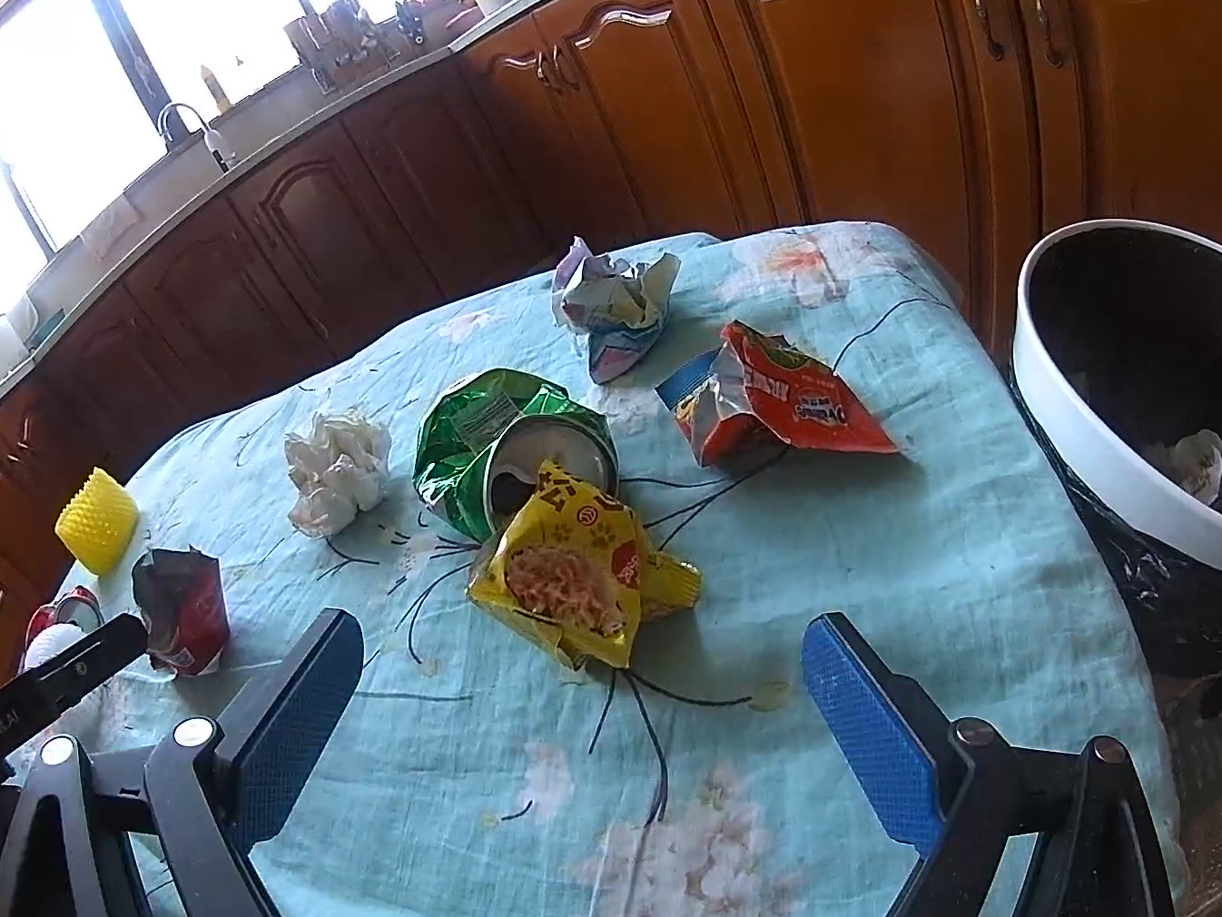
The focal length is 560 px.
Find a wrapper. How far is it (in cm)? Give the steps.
Location: (574, 576)
Edges: (509, 526), (644, 619)
Size in pixels = sqrt((644 - 509)^2 + (619 - 526)^2) = 164 px
Actual size: about 4.5 cm
Distance from the camera = focal length * actual size / size in pixels = 560 * 4.5 / 164 = 15.4 cm
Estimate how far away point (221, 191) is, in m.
1.058
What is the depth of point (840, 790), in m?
0.112
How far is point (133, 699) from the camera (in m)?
0.260
